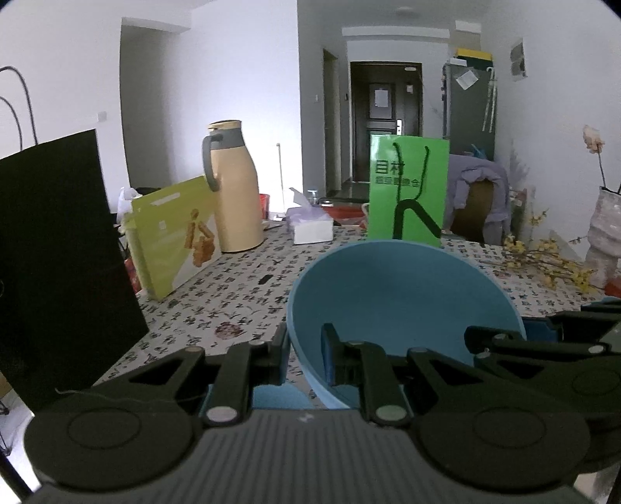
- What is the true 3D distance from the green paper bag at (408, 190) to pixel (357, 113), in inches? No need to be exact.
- Measured point to point, the green paper bag at (408, 190) and pixel (357, 113) are 183 in apart.
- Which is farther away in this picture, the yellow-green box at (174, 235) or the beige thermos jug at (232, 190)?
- Comparing how far the yellow-green box at (174, 235) and the beige thermos jug at (232, 190) are from the camera, the farther is the beige thermos jug.
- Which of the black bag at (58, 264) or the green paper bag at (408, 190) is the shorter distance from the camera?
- Of the black bag at (58, 264) and the green paper bag at (408, 190), the one in front from the camera's view is the black bag.
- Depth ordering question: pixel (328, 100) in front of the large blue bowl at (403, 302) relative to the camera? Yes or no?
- no
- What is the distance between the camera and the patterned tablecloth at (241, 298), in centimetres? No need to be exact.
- The range from the camera to the patterned tablecloth at (241, 298) is 53 cm.
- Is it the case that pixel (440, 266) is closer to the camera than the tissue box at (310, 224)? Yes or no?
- yes
